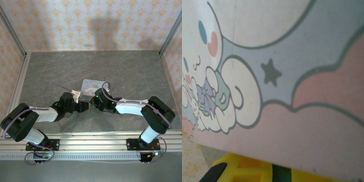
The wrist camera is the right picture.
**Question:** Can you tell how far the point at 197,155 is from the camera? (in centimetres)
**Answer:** 59.0 cm.

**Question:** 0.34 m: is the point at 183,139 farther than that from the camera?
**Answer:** Yes.

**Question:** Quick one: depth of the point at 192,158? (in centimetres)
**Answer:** 57.8 cm.

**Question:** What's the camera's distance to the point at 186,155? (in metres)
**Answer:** 0.572 m.

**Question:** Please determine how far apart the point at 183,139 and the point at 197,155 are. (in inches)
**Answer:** 3.2 in.

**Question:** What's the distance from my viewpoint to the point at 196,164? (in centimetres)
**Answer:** 57.8 cm.

